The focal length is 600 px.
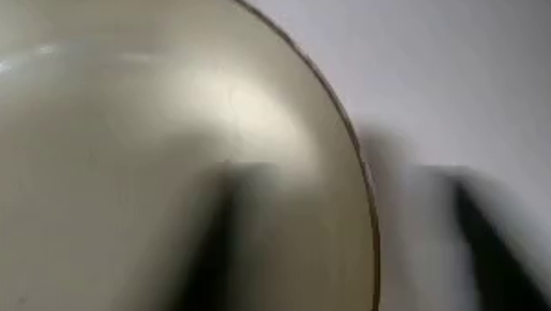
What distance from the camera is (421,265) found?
0.521 feet

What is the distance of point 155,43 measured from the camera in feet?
0.55

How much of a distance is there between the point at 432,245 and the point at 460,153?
27 millimetres

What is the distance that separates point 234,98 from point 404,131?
4.9 centimetres

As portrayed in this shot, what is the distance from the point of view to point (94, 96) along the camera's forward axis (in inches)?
6.74

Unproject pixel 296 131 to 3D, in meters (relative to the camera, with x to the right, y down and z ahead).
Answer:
(0.006, -0.006, 0.154)

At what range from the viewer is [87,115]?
17.1 centimetres

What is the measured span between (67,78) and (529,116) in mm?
130

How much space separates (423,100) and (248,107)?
0.167 ft

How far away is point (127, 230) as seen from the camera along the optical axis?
164 mm

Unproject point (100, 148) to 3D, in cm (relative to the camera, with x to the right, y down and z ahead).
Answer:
(-4.8, -0.2, 17.0)

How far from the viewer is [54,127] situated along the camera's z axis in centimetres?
17.2

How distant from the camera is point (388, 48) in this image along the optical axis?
0.18m

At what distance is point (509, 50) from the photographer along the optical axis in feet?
0.57

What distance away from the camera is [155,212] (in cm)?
16.3

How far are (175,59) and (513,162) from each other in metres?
0.10

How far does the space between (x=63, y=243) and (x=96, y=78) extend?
0.05 metres

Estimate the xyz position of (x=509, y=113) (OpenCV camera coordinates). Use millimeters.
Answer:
(66, -12, 167)
